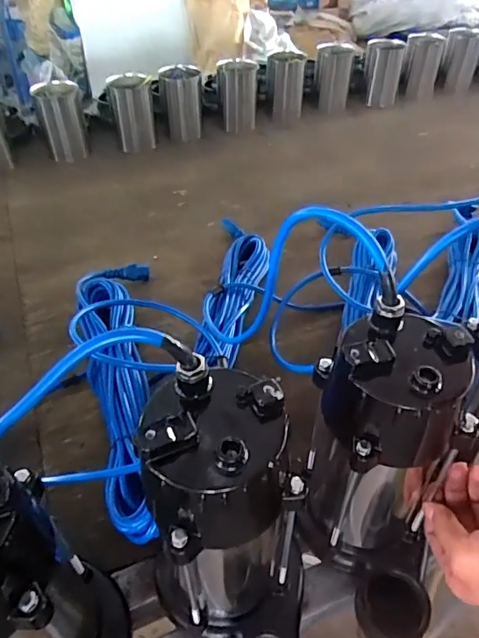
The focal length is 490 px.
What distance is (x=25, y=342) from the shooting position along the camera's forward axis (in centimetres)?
64.0

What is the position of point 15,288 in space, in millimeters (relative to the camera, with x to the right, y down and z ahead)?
(-346, -47, 754)

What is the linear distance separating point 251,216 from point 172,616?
0.658m

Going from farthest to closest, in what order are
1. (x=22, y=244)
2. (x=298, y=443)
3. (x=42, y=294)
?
(x=22, y=244) > (x=42, y=294) > (x=298, y=443)

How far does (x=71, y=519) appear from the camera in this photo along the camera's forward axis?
483 millimetres

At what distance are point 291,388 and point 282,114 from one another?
82.7 centimetres

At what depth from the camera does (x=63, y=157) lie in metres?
1.035

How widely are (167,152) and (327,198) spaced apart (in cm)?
37.9

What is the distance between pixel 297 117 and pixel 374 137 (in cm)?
20.5

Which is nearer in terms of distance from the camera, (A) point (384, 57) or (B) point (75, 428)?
(B) point (75, 428)

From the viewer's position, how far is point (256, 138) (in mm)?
1115

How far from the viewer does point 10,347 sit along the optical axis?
2.094 ft

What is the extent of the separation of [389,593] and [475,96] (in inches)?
54.66

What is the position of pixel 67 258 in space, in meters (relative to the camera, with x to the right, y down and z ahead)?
(-0.287, -0.100, 0.813)

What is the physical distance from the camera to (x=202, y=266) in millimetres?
787

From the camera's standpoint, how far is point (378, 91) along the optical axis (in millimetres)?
1286

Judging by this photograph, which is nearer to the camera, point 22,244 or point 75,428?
point 75,428

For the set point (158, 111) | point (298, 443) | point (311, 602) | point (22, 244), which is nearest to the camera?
point (311, 602)

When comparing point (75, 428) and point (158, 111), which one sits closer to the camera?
point (75, 428)

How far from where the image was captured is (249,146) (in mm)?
1096

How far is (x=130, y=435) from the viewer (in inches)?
18.89

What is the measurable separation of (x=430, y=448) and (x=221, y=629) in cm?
21.8

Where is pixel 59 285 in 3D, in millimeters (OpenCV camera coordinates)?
(-280, -52, 758)
